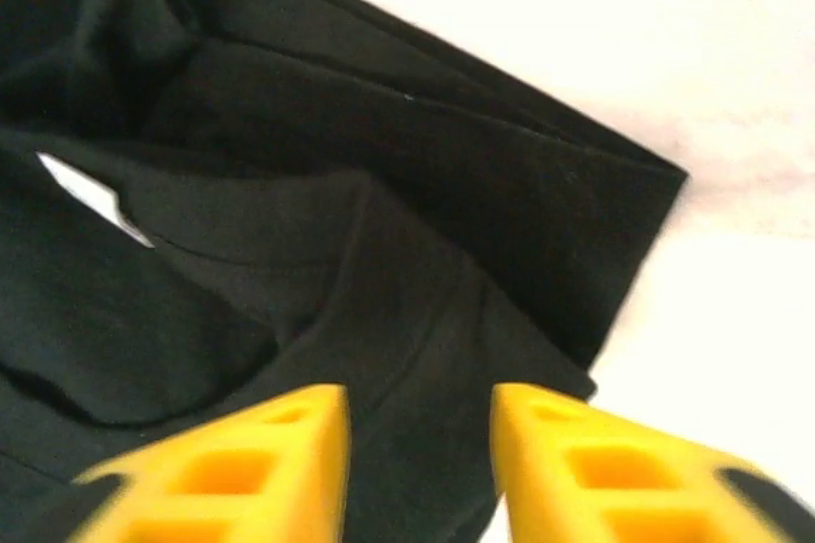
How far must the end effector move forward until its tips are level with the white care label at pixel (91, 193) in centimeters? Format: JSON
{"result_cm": 5.6}
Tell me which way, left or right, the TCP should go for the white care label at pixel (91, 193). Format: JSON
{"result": "left"}
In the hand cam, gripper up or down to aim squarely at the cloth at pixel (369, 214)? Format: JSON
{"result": "up"}
